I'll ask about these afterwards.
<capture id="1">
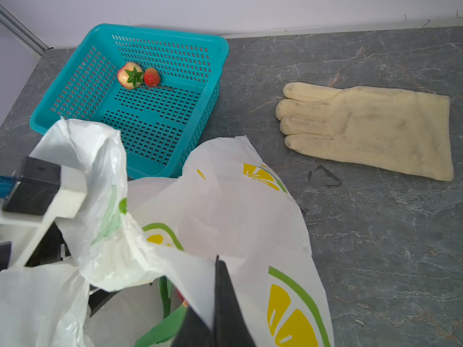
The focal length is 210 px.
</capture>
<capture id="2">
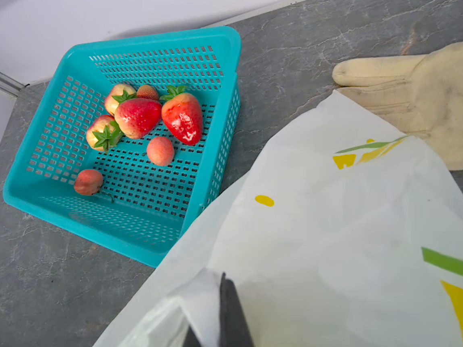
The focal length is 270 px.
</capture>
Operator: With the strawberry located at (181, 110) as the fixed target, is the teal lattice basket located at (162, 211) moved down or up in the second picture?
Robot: up
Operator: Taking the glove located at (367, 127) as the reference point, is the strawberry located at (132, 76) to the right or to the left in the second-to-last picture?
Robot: left
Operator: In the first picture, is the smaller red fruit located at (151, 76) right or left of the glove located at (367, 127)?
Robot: left
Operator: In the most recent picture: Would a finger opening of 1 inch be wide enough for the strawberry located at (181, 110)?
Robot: No
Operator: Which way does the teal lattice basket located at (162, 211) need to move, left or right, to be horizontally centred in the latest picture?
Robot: right
